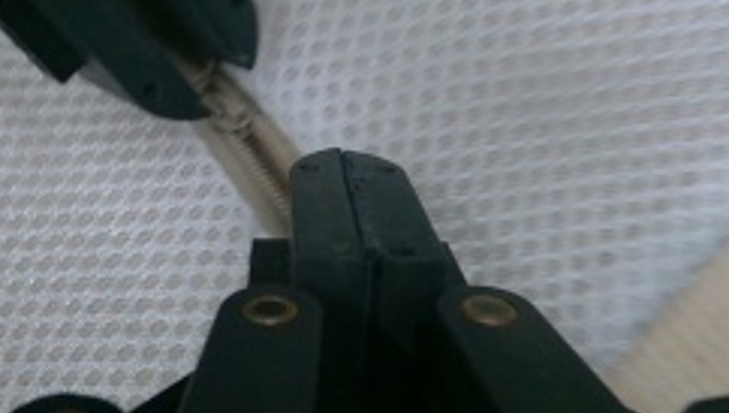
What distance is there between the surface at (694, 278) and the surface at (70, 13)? 4.4 in
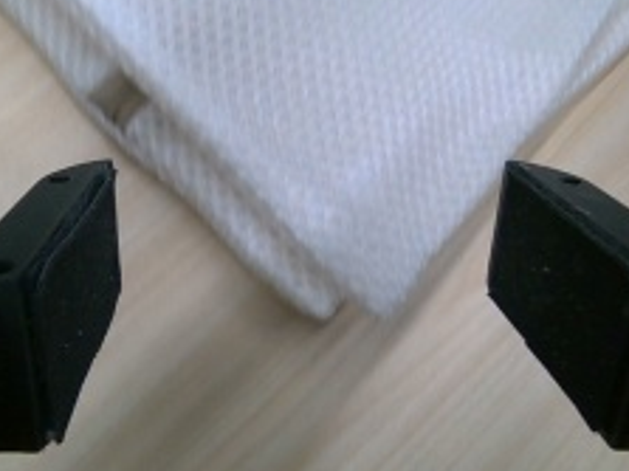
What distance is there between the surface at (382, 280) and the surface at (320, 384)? 1.3 in
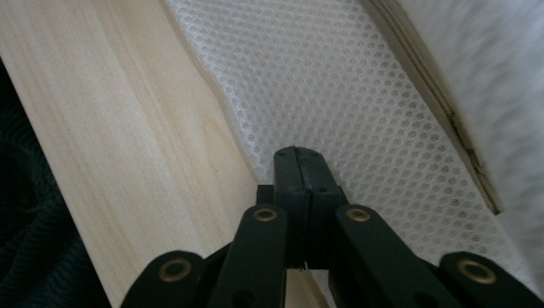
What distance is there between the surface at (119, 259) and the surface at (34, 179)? 2.7 in
